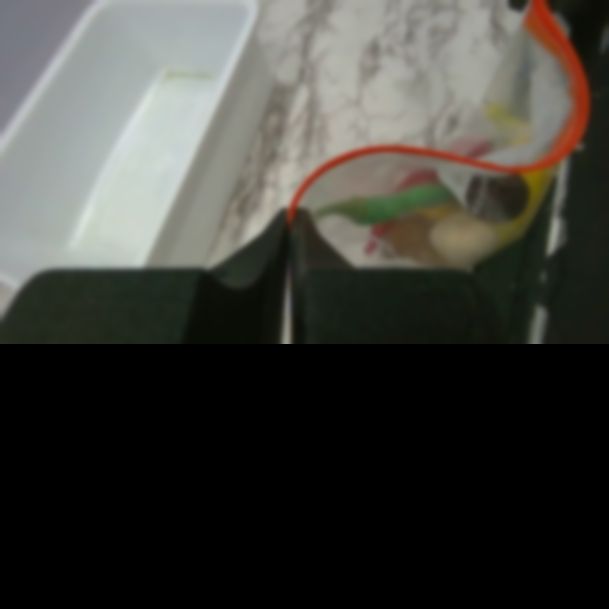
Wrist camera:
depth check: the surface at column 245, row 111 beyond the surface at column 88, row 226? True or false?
false
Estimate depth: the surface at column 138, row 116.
approx. 22.7 in
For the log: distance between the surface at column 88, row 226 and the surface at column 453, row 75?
approx. 24.3 in
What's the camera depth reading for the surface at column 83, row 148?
approx. 19.9 in
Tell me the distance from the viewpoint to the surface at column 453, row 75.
approx. 17.5 in
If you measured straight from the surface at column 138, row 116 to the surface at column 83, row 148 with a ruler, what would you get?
approx. 4.3 in
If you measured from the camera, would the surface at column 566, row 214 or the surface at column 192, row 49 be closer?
the surface at column 566, row 214
